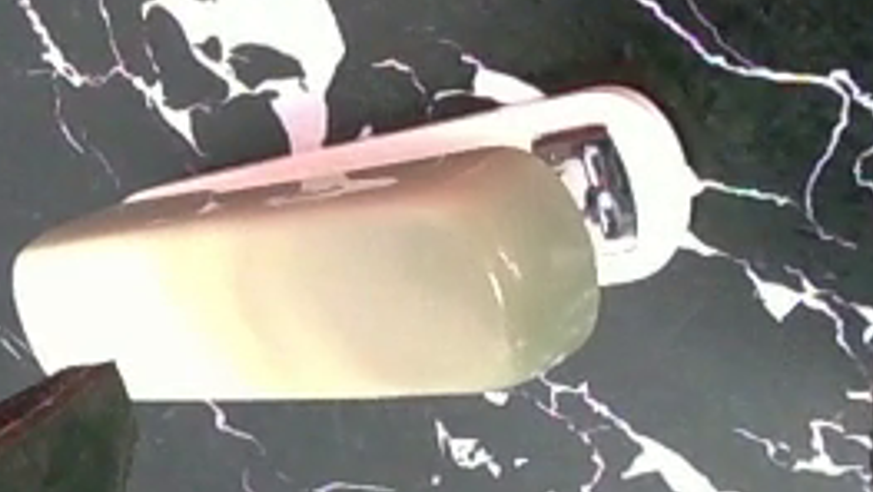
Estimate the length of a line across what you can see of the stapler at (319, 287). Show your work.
Real size ~ 10.7 cm
Opposite edges: (33, 352), (691, 205)
Apparent size = sqrt((691 - 33)**2 + (352 - 205)**2) = 674 px
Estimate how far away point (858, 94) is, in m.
0.183
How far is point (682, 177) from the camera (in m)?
0.197
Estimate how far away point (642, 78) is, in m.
0.195
